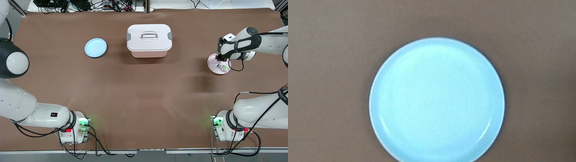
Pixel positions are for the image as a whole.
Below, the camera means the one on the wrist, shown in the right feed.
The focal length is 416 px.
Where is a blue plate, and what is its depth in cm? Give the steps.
Pixel: (438, 105)
Endpoints: (368, 105), (504, 105)
Apparent size = 504 - 368 = 136 px
Actual size ≈ 18.7 cm
Depth = focal length × actual size / apparent size = 416 × 18.7 / 136 = 57.2 cm
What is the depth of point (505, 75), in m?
0.580
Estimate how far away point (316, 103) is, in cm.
59.9
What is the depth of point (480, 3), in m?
0.569
